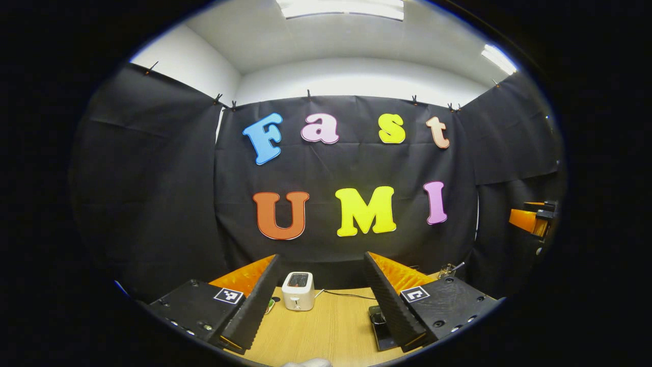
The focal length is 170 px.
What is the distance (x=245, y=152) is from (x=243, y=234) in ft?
1.80

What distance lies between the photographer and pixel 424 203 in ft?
2.79

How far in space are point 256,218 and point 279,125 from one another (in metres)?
0.65

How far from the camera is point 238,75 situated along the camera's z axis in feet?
4.83

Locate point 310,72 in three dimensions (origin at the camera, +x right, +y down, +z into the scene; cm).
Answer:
(-14.3, -145.1, 140.0)

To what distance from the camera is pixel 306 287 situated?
541 millimetres

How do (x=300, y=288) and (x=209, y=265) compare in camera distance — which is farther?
(x=209, y=265)

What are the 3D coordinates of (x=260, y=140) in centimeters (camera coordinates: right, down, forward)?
(-38.7, -31.2, 90.3)

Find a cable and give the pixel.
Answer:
(347,294)

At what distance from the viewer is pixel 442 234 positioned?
2.616 ft

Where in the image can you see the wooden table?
[326,331]

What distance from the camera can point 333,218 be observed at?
855mm

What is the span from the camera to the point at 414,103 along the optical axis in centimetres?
91.4

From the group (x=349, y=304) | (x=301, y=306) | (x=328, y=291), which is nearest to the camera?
(x=301, y=306)

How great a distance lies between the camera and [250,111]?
90.5cm

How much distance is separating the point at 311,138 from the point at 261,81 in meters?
1.39

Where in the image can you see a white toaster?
[298,290]

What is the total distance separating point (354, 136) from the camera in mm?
918

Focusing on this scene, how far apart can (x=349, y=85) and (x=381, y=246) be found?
4.927 feet

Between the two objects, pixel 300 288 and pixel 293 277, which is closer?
pixel 300 288
